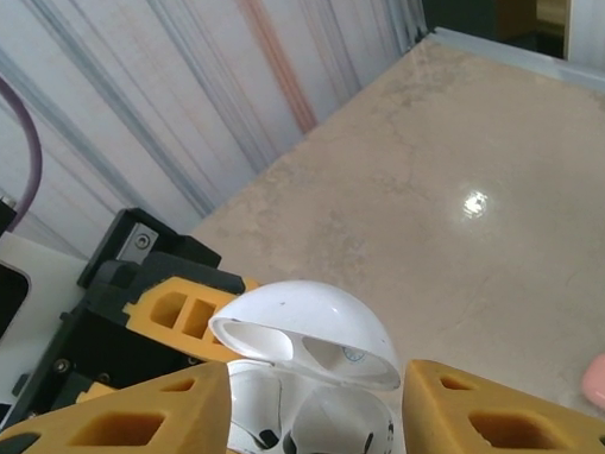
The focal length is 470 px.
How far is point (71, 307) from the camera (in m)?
0.166
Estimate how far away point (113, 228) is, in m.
0.173
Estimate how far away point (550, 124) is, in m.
0.577
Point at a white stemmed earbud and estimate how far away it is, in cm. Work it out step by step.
Position in the image: (254, 389)
Endpoints: (256, 371), (256, 442)
Size in the image = 442 − 371 = 71 px
Actual size ≈ 1.5 cm
Distance = focal length × actual size ÷ size in the image = 470 × 1.5 ÷ 71 = 9.9 cm
